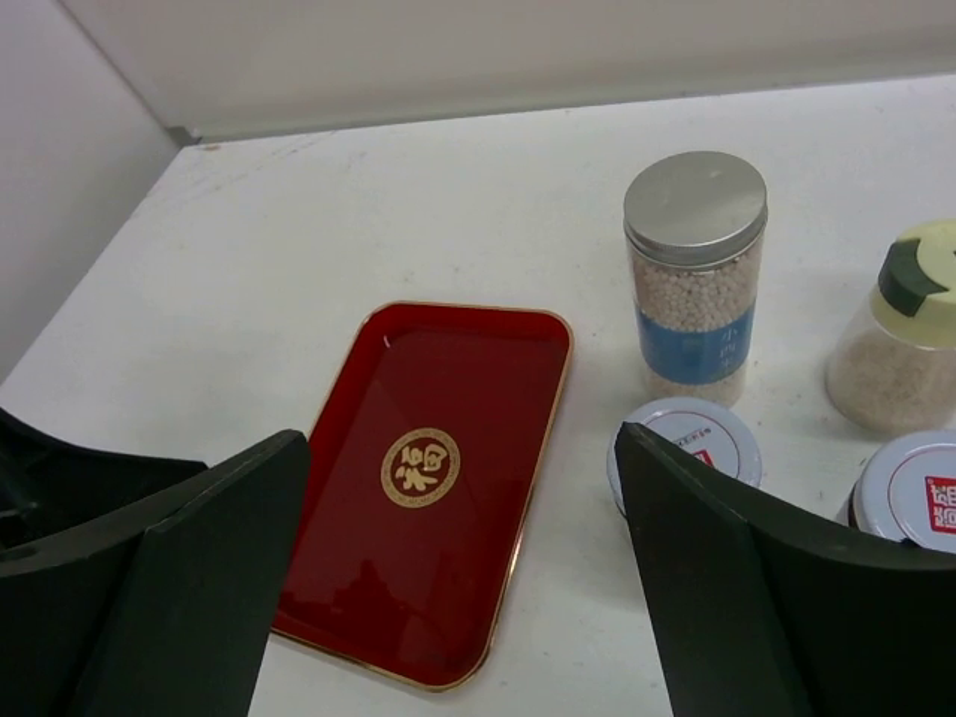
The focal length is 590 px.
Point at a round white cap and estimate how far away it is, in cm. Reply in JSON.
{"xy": [705, 429], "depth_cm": 24.5}
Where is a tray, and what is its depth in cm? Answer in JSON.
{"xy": [429, 436], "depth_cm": 39.6}
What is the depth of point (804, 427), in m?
0.326
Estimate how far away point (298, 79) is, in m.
0.663
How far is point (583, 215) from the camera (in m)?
0.467
